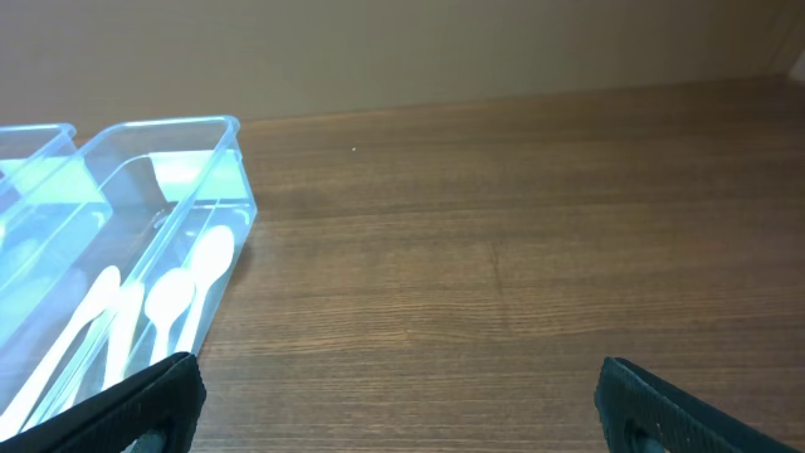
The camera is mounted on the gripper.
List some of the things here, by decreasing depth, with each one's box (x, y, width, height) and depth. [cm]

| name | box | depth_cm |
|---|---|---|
| clear plastic bin | [0, 116, 257, 323] | 42.7 |
| white plastic spoon | [175, 225, 60, 127] | 35.7 |
| white plastic spoon | [0, 266, 121, 174] | 33.3 |
| white plastic spoon | [145, 268, 50, 97] | 33.1 |
| white plastic spoon | [103, 282, 42, 108] | 32.0 |

